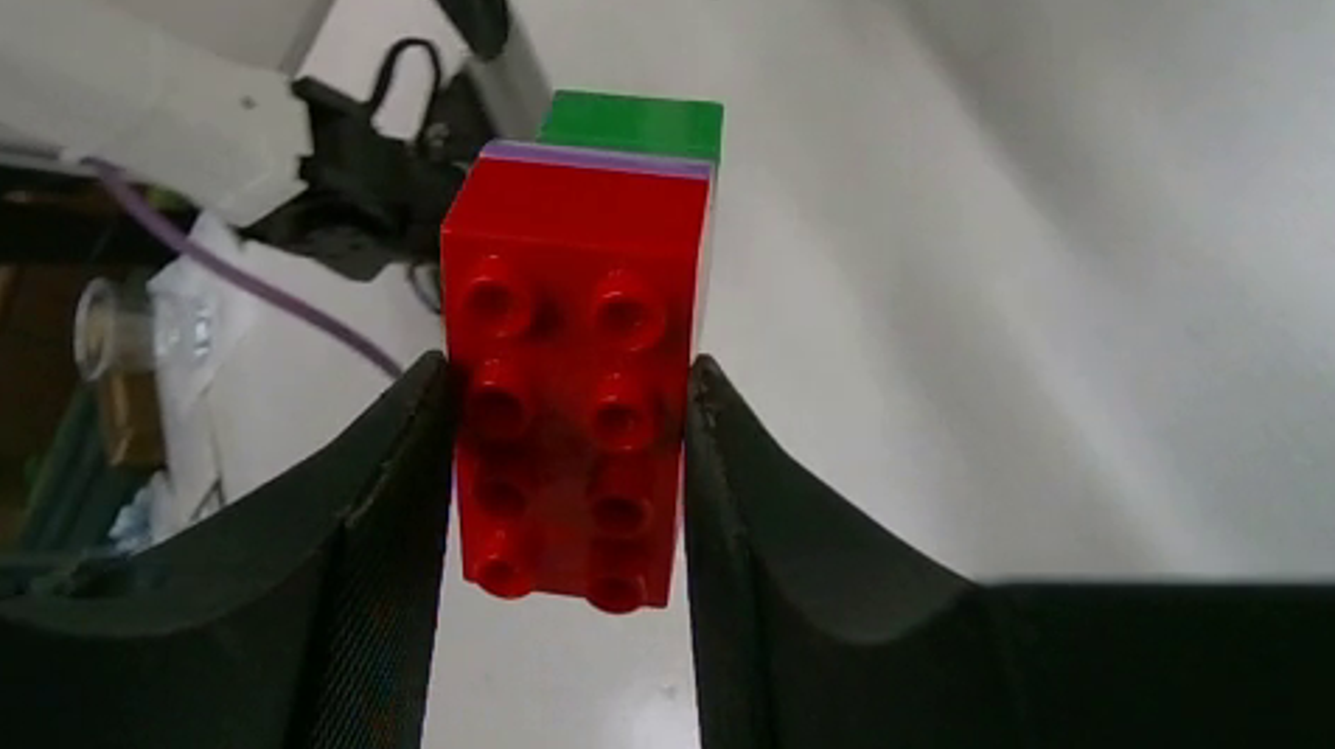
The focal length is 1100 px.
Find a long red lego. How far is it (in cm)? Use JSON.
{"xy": [573, 265], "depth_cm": 13.1}
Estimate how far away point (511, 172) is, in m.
0.144
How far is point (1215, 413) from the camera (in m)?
0.330
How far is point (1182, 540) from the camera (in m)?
0.333
